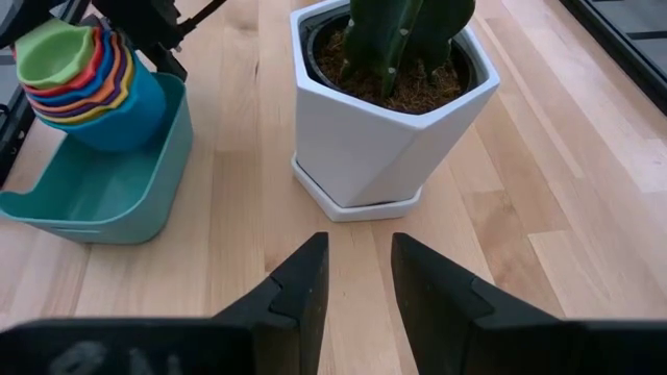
<question>Move the end effector until it points at the green measuring cup — how far in each direction, sideways and vertical (centimetres)? A rough figure will do.</question>
<answer>left 21 centimetres, then up 6 centimetres</answer>
<question>which way to nudge the arm for the cactus, left or right</question>
<answer>right</answer>
<question>Work out how far the cactus is from the camera's viewpoint. Answer in centimetres. A rough figure will do.</question>
<answer>approx. 18 centimetres</answer>
